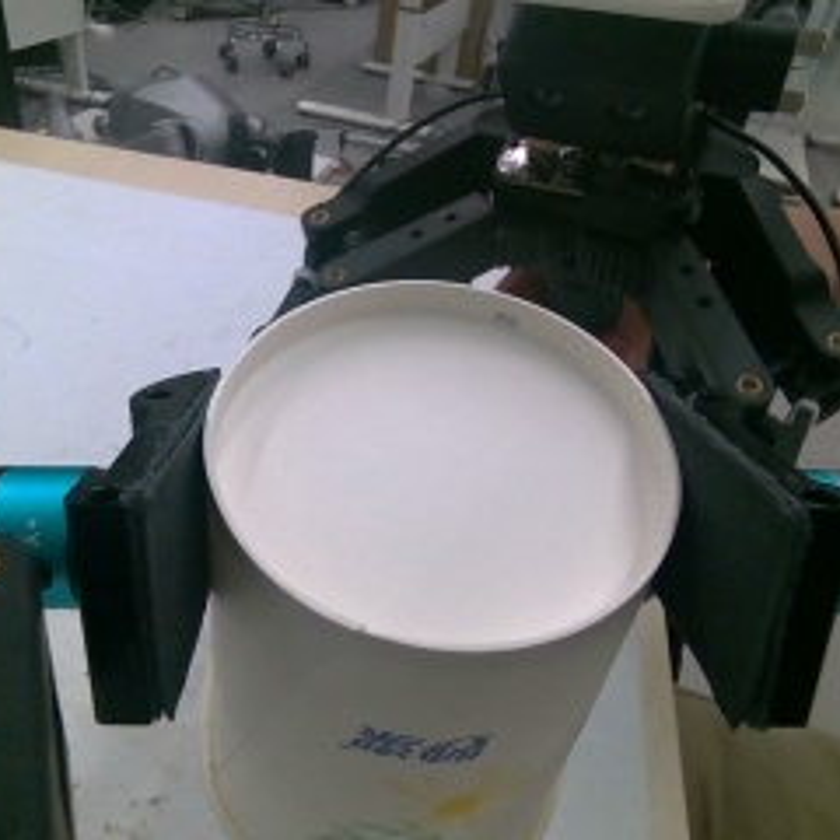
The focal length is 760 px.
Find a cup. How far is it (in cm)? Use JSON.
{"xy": [435, 446], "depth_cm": 9.5}
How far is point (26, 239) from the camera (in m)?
0.476
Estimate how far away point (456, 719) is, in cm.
8.1
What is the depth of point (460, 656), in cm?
7.5
